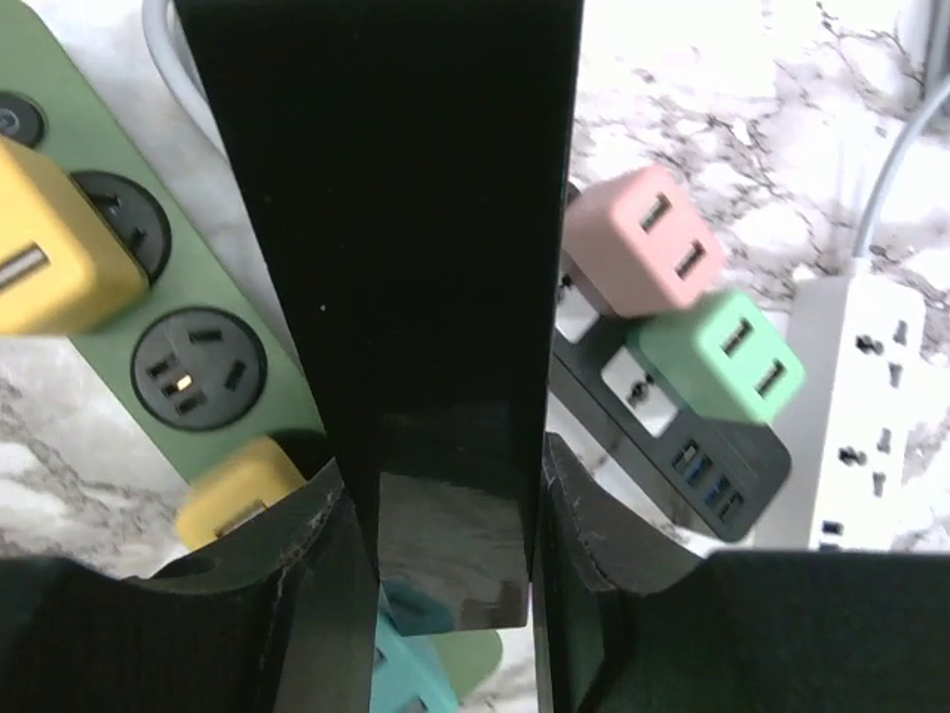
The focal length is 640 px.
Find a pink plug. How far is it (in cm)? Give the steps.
Position in the image: (643, 248)
Edge pixels: (594, 185), (679, 310)
Span in the image = √((679 − 594)² + (310 − 185)²) = 151 px
Real span ≈ 4.6 cm
Depth = focal length × real span ÷ span in the image = 640 × 4.6 ÷ 151 = 19.5 cm
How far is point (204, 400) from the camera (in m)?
0.185
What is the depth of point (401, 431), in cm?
8.8
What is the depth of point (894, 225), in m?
0.329
